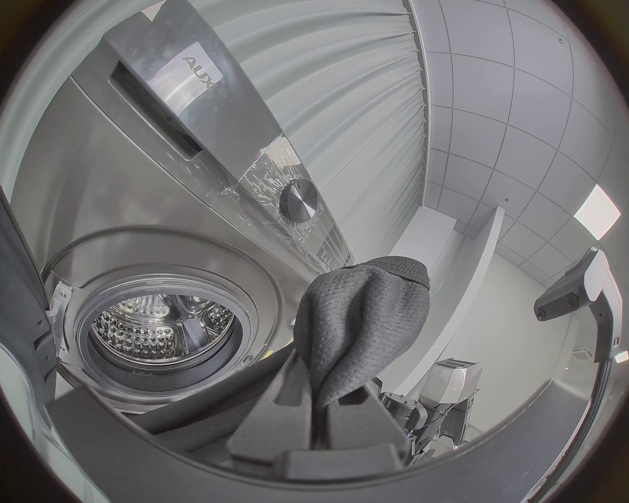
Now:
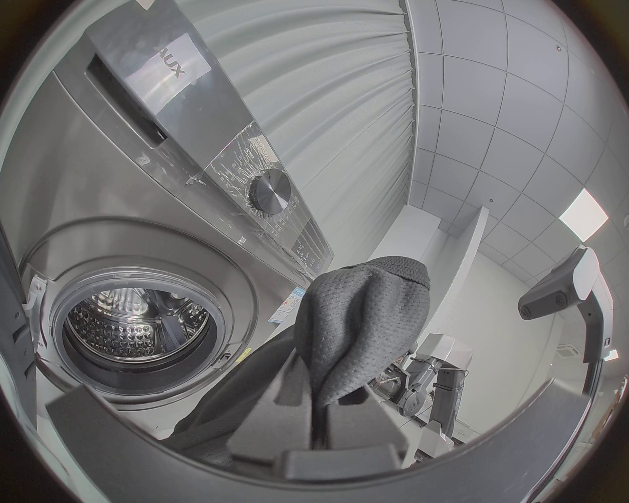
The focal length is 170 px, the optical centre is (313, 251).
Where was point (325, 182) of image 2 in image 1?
[340, 186]
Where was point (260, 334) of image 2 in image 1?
[283, 337]
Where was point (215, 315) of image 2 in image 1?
[242, 319]
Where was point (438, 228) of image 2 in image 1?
[453, 229]
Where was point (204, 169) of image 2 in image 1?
[239, 181]
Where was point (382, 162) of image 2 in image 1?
[396, 164]
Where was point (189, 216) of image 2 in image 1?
[222, 225]
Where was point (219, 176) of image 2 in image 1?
[252, 187]
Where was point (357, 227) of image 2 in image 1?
[372, 229]
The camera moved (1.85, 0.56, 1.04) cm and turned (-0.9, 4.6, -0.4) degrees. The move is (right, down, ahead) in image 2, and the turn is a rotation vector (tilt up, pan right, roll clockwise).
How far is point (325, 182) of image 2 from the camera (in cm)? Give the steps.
Same point in image 1: (340, 186)
Lens distortion: small
With the camera's turn undone = (340, 186) rotated by (0.9, -4.6, 0.4) degrees = (327, 184)
Shift in x = 327 - 325 = 2 px, too small to triangulate
Estimated depth ~ 102.9 cm
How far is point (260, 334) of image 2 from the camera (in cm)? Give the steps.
Same point in image 1: (283, 337)
Lens distortion: too large to triangulate
Estimated depth ~ 38.1 cm
